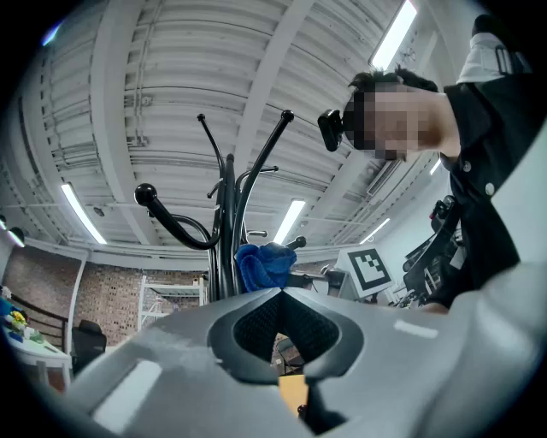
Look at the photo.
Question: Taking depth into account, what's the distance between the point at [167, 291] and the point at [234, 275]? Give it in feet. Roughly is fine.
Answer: Around 9 ft.

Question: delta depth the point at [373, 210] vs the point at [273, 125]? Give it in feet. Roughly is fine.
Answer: Around 5 ft.

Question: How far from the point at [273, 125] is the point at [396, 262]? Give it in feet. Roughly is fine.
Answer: Around 17 ft.

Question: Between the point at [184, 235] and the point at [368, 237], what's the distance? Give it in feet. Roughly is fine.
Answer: Around 14 ft.

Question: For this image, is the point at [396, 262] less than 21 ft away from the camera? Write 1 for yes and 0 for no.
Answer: 1

